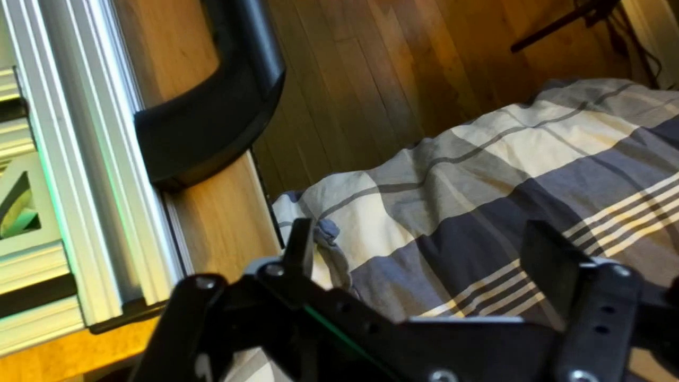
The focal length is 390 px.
### Could you work out the distance between the spot at pixel (446, 231) and the black handle at (227, 116) (inches)?
About 9.4 in

### Let me know how far beyond the spot at pixel (328, 309) the black handle at (227, 116) sits along the viewing direction. [inches]
About 3.3 in

### Could you check if the spot at pixel (446, 231) is closer to the camera than 20 in? (yes/no)
Yes

### Which is nearer to the camera, would you say: the spot at pixel (310, 253) or the spot at pixel (228, 71)?
The spot at pixel (310, 253)

### Let me know the depth of the spot at pixel (145, 340). [inches]
About 7.5 in

### Depth to the spot at pixel (69, 185), please. [inches]
About 6.2 in

